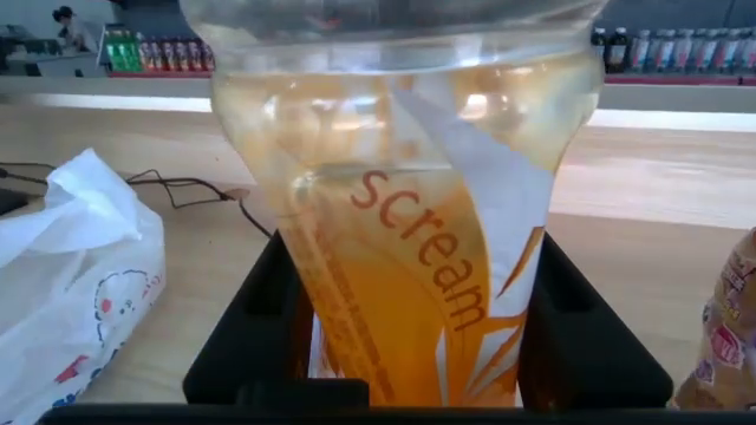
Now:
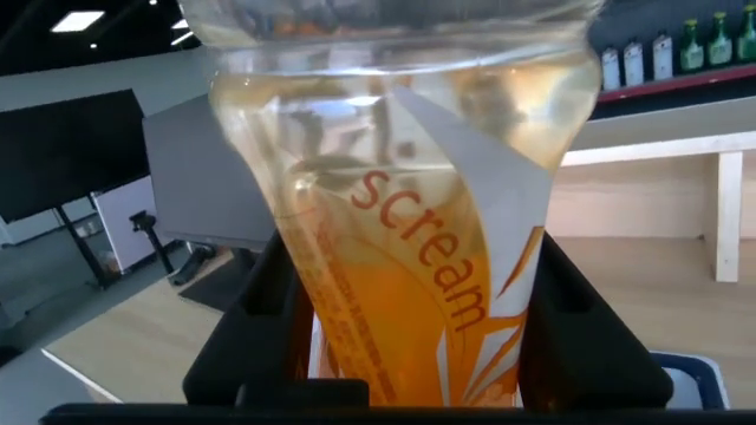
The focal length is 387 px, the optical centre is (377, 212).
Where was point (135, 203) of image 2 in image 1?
out of view
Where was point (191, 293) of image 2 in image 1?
out of view
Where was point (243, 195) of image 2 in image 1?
out of view
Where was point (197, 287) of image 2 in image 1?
out of view
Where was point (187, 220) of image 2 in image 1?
out of view
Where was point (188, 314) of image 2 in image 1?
out of view
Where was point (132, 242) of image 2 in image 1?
out of view
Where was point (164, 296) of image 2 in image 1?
out of view
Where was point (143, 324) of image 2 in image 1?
out of view
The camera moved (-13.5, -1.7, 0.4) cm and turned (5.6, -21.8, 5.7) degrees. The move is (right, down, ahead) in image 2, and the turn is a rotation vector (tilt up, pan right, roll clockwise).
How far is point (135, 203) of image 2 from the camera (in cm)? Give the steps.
Match in image 1: out of view, so can't triangulate
Depth by eye ~ 118.1 cm
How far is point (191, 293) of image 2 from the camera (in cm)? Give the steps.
Match in image 1: out of view, so can't triangulate
Depth by eye ~ 81.2 cm
